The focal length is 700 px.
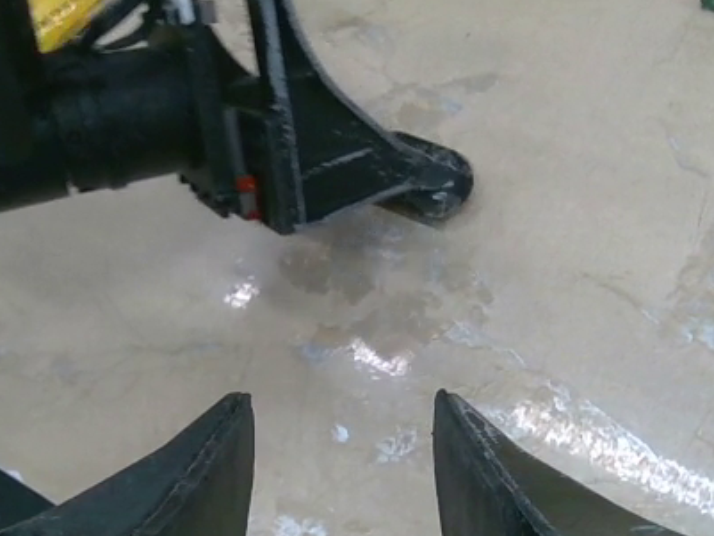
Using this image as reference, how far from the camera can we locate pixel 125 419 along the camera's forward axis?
0.402m

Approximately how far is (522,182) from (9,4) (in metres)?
0.266

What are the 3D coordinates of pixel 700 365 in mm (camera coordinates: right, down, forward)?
(167, 48, 337)

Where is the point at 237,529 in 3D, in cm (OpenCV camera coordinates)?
(-2.2, 4.8, 12.5)

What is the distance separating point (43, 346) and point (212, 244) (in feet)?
0.414

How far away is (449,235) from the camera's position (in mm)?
395

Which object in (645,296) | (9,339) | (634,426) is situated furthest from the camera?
(9,339)

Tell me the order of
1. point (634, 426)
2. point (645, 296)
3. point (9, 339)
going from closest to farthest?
point (634, 426), point (645, 296), point (9, 339)

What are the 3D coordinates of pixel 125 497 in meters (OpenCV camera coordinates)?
(-0.029, 0.029, 0.086)

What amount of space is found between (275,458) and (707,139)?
28.8cm

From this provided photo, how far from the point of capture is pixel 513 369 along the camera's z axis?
359mm

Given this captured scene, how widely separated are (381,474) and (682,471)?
14.4 cm

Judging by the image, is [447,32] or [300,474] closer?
[300,474]

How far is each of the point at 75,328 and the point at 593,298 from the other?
30.7 centimetres

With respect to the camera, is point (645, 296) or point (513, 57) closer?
point (645, 296)

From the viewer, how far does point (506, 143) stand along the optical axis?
1.341ft

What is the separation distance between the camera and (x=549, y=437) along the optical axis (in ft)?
1.121

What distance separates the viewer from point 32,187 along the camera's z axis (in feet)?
0.942

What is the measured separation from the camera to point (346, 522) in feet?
1.147

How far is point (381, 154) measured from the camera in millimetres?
333

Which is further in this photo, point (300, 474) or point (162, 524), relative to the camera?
point (300, 474)

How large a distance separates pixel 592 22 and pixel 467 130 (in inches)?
3.90

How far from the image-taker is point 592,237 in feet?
1.231
